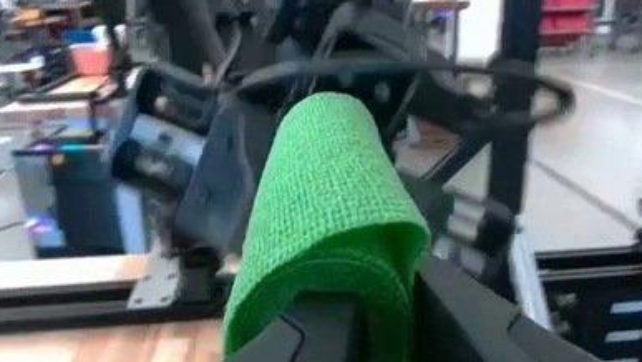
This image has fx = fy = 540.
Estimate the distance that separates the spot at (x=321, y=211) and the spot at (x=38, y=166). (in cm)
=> Just about 248.6 cm.
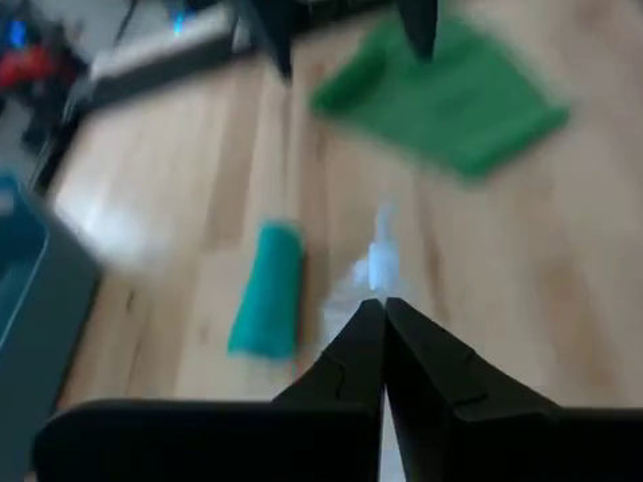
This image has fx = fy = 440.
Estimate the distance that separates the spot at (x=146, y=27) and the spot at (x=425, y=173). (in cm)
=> Just about 329.2 cm.
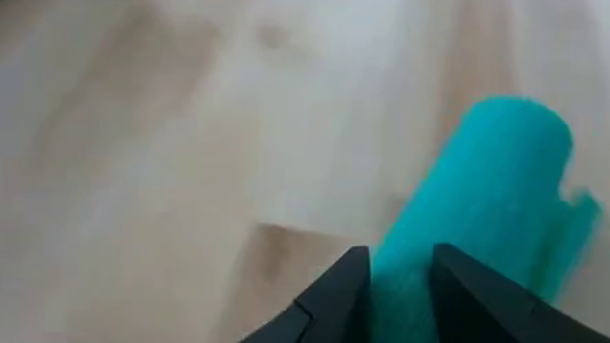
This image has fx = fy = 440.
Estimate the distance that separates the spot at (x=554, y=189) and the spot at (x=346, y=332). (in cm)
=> Just about 9.3 cm.
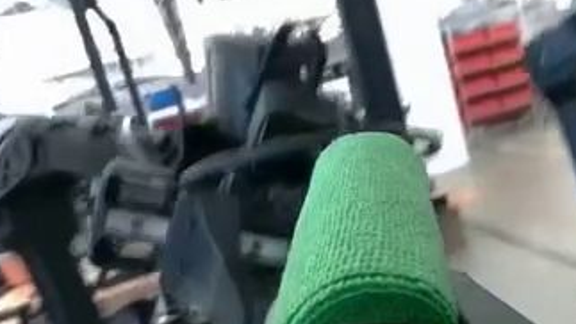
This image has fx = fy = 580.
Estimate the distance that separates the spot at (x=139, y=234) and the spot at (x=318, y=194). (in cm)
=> Just about 21.4 cm.
